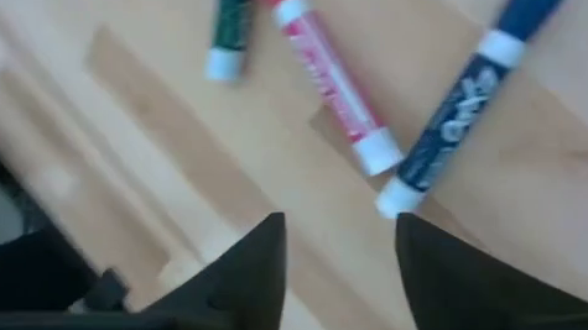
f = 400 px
Operator: Which one is less deep in the scene, point (17, 266) or point (212, 62)?
Robot: Point (212, 62).
Operator: Compute the depth of point (524, 94) in camera coordinates. (Unit: metres)
Robot: 0.165m.
Operator: between point (570, 66) and point (445, 204) which is further from camera
Robot: Point (445, 204).
Operator: How far away from the viewer does point (322, 166) sit? (Unit: metres)
Robot: 0.217m.
Operator: Estimate depth: point (353, 198). (Unit: metres)
Robot: 0.214m.
Operator: Between point (17, 266) and point (353, 198), what's the distance? (Unit: metres)
Robot: 0.306m.
